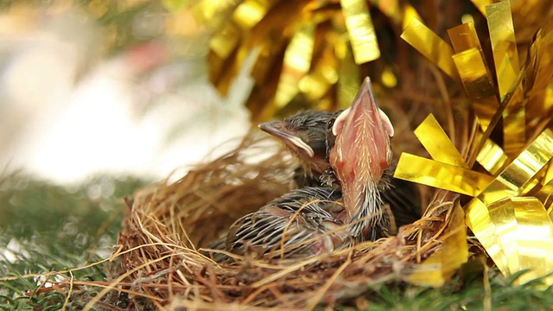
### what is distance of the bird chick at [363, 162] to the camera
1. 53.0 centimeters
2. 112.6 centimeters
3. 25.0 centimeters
3.

